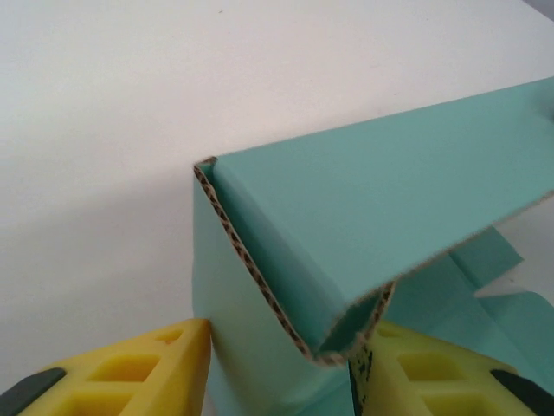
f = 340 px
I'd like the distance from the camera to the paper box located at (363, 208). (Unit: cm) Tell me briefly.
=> Approximately 6.5 cm.
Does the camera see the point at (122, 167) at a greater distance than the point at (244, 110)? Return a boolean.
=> false
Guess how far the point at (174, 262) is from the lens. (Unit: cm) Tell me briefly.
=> That's 15.4 cm.
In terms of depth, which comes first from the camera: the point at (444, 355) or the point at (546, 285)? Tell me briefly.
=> The point at (444, 355) is nearer.
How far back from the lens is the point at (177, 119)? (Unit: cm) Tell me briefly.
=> Roughly 20.0 cm from the viewpoint.
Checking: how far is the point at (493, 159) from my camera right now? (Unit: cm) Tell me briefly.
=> Somewhere near 8.8 cm.
